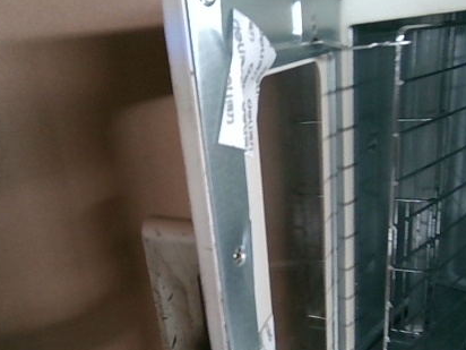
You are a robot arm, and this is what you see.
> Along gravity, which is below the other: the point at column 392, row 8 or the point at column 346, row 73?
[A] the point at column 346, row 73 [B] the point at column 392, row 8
A
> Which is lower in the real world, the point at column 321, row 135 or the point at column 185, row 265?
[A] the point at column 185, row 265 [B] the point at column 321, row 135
B
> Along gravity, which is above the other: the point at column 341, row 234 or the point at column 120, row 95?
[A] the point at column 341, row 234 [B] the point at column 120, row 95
A
